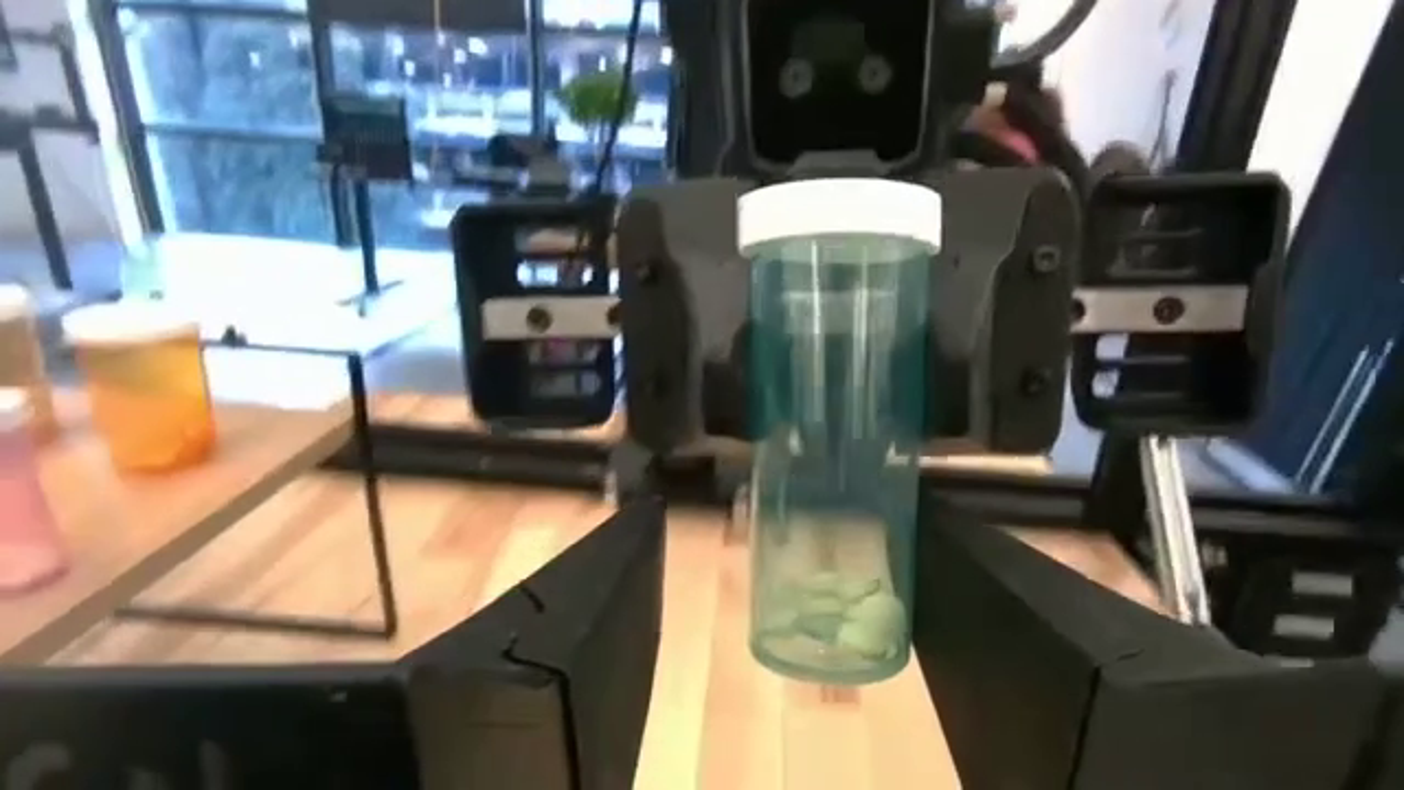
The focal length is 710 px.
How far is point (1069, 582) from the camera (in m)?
0.07
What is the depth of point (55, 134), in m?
3.27
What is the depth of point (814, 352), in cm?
9.1
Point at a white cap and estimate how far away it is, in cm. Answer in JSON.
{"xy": [797, 209], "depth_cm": 9.0}
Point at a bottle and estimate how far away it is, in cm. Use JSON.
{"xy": [841, 233], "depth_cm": 8.9}
